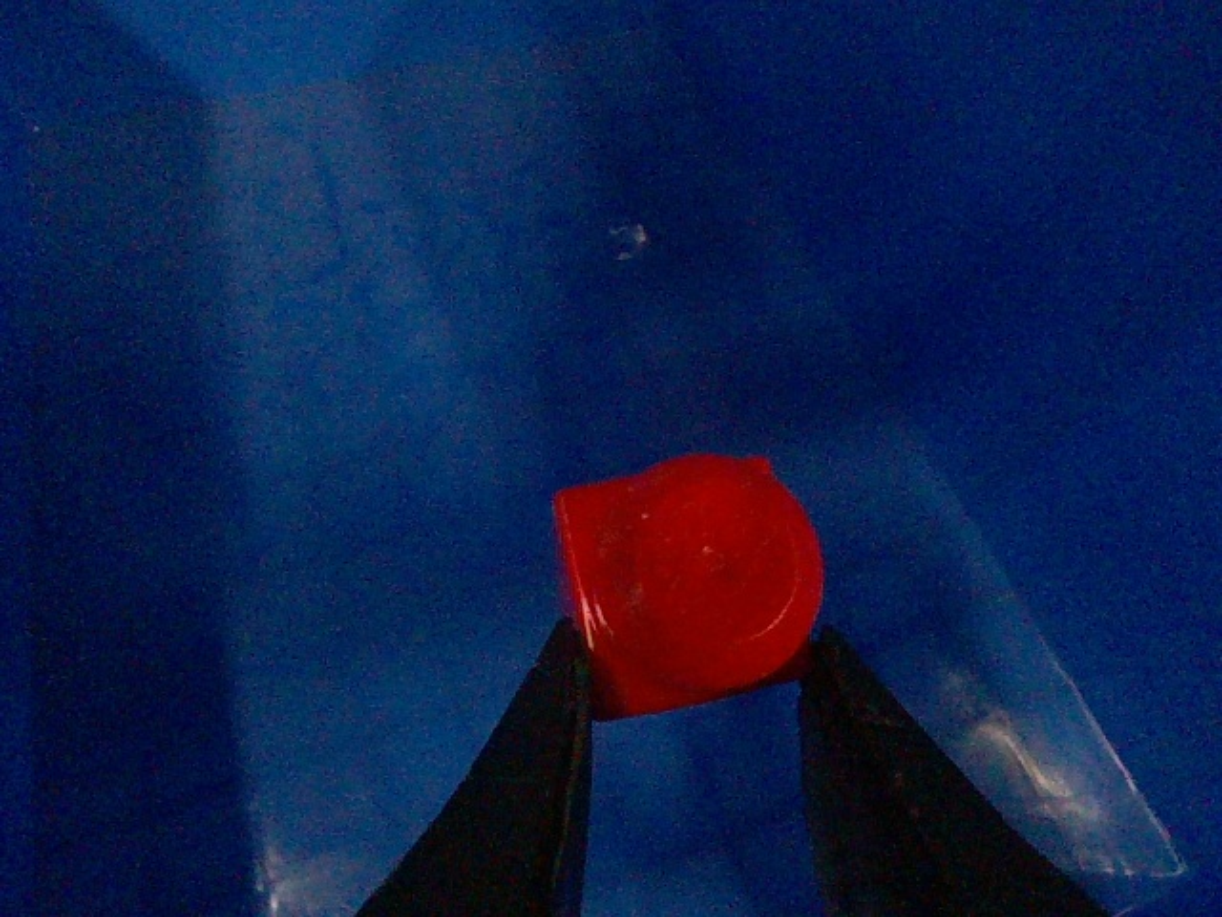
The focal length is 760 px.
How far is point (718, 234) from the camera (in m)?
0.335
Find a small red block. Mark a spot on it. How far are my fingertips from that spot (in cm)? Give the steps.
Where the fingertips would meet: pixel (692, 644), depth ≈ 10.1 cm
Small red block: pixel (694, 562), depth ≈ 8.9 cm
Forward = object depth - fingertip depth = 8.9 - 10.1 = -1.2 cm
Right of the fingertips ≈ -0.1 cm
Down from the fingertips ≈ -1.2 cm
Straight-line distance = sqrt(forward^2 + right^2 + down^2) = sqrt((-1.2)^2 + (-0.1)^2 + (-1.2)^2) = 1.7 cm
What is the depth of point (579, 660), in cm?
8.9
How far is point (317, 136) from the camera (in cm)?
34.7
